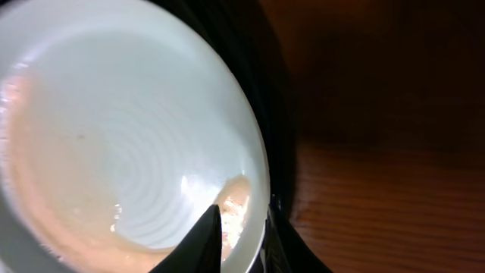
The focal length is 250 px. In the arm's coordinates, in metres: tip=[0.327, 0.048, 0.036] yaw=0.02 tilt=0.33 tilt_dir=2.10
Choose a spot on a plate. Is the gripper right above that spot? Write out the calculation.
Plate: at (114, 129)
Spot straight below the gripper: (253, 186)
Error right in the image ~ -0.086 m
Error up in the image ~ 0.031 m
Image right, in the arm's axes = (cos(yaw), sin(yaw)) = (cos(0.02), sin(0.02)) = (1.000, 0.020)
Image up, in the arm's axes = (-sin(yaw), cos(yaw)) = (-0.020, 1.000)
Move = error right * image right + error up * image up = -0.086 * (1.000, 0.020) + 0.031 * (-0.020, 1.000) = (-0.087, 0.029) m
Target = tip + move = (0.327, 0.048) + (-0.087, 0.029) = (0.240, 0.077) m
Distance to move = sqrt((-0.087)**2 + 0.029**2) = 0.092 m
Lined up (within 0.02 m)? 0.092 >= 0.02, so no
